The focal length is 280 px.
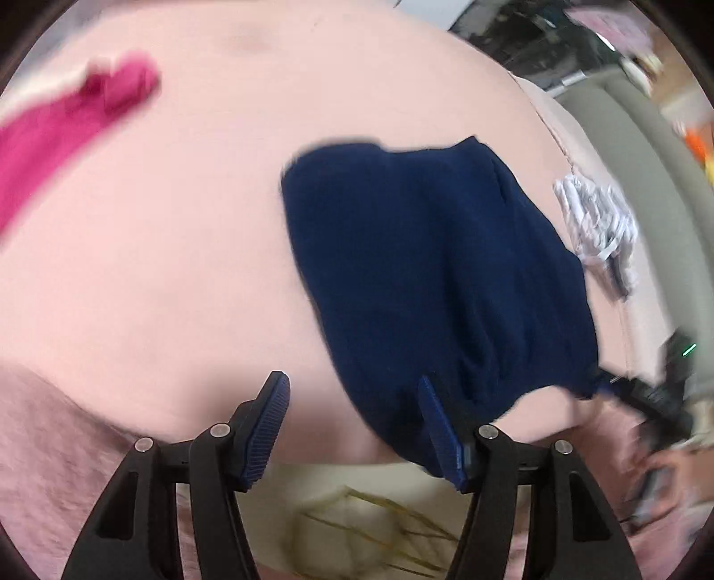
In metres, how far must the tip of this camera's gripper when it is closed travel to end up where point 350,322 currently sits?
0.05

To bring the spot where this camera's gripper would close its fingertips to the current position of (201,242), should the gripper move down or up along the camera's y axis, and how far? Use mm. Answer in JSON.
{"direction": "up", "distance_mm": 74}

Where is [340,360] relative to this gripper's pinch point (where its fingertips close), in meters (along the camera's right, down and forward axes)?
(-0.008, 0.002, 0.038)

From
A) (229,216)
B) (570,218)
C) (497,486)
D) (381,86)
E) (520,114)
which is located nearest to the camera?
(497,486)

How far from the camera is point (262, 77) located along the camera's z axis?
22.6 cm

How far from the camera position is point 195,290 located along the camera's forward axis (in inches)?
5.96

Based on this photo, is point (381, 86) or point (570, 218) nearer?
point (381, 86)

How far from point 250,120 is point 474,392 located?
309mm

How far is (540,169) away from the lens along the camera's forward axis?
41.0 centimetres

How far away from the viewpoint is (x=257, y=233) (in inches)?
6.95

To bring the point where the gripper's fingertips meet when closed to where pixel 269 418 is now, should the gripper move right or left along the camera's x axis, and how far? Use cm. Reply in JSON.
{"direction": "left", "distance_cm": 2.9}

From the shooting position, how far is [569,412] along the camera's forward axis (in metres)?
0.25

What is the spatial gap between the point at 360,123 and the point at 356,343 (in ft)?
0.76

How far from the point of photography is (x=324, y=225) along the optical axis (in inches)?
7.22

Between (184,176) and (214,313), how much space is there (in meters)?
0.12

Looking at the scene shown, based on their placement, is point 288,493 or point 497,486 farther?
point 288,493

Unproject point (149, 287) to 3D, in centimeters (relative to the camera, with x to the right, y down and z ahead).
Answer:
(-13.2, -0.9, 14.0)

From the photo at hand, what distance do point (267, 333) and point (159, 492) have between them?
120mm

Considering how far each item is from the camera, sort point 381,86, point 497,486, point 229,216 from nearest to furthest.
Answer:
1. point 497,486
2. point 229,216
3. point 381,86

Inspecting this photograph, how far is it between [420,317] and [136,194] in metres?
0.24

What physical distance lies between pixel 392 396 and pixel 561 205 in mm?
507

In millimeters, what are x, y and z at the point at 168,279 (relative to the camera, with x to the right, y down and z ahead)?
(-119, -14, 146)

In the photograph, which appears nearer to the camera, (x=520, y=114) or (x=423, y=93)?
(x=423, y=93)

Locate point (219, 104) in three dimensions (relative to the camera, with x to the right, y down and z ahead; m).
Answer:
(-0.134, -0.196, 0.196)

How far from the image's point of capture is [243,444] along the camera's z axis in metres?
0.07

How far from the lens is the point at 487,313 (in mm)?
205

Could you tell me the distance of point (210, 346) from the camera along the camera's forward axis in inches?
5.76
